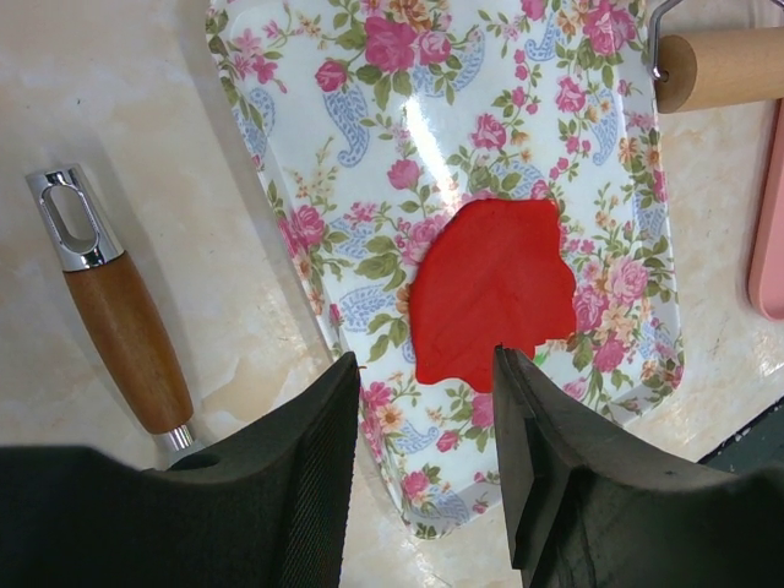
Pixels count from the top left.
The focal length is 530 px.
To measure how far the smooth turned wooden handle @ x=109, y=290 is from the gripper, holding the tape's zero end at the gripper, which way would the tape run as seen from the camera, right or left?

left

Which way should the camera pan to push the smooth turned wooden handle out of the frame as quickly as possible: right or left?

right

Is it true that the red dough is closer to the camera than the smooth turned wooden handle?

no

